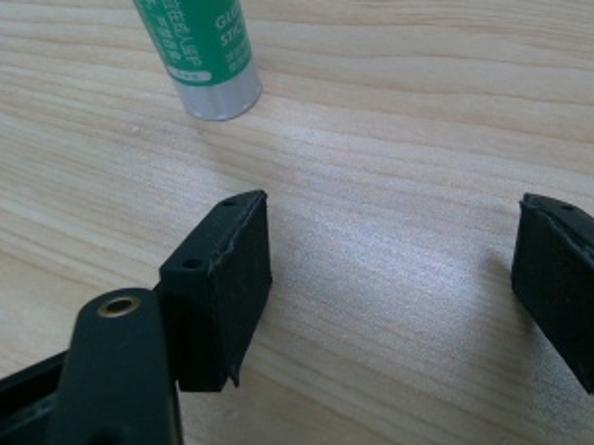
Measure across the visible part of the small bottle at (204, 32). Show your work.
True size: about 2.3 cm
Endpoints: (161, 54), (242, 15)
Size in the image = sqrt((242 - 161)^2 + (54 - 15)^2) = 90 px
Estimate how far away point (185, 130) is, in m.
0.128
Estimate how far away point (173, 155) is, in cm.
12.4
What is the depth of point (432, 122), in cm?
13.1
